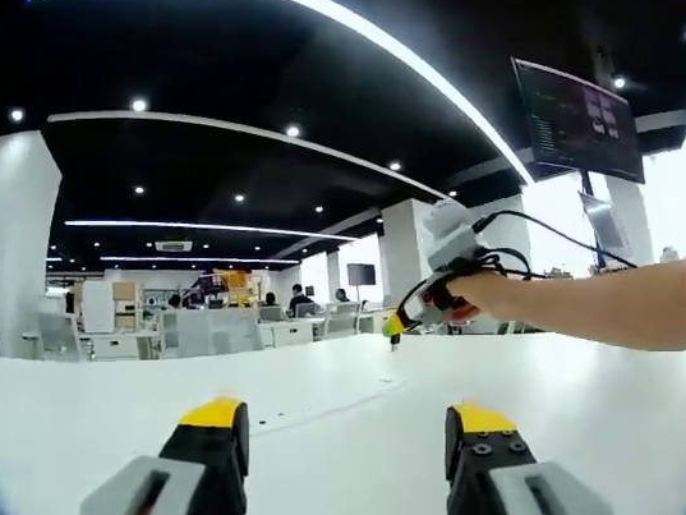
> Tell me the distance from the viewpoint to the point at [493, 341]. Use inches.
26.1 in.
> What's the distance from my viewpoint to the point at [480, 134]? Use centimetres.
317.6 cm.
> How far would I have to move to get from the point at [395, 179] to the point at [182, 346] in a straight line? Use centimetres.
402.2 cm.
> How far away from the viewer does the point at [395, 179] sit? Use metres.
4.330 m.
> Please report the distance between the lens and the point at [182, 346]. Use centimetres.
110.3 cm.
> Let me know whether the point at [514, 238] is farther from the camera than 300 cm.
Yes.
